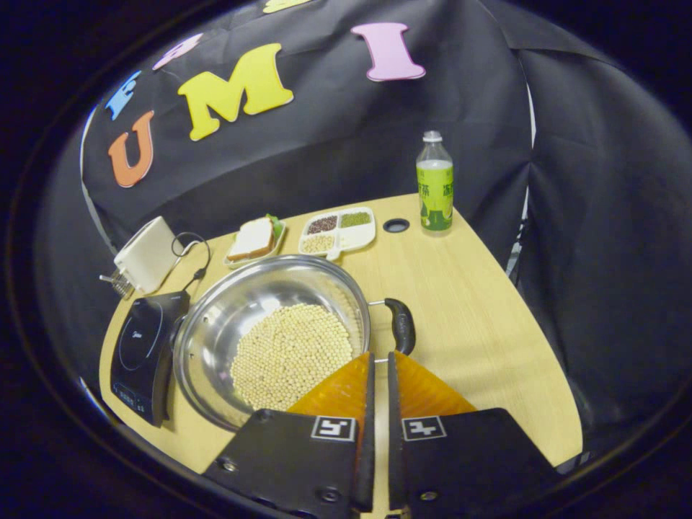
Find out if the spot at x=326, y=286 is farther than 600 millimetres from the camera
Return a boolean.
false
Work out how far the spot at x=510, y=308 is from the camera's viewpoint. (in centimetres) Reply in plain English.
Seen from the camera, the spot at x=510, y=308 lies at a depth of 23.6 centimetres.
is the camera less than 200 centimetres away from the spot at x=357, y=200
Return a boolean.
true
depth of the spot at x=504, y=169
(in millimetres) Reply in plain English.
From where the picture was taken, the spot at x=504, y=169 is about 582 millimetres away.
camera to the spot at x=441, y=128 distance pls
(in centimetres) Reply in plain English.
The spot at x=441, y=128 is at a depth of 54.5 centimetres.
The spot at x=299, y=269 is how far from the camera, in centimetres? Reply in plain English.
Seen from the camera, the spot at x=299, y=269 lies at a depth of 31.8 centimetres.
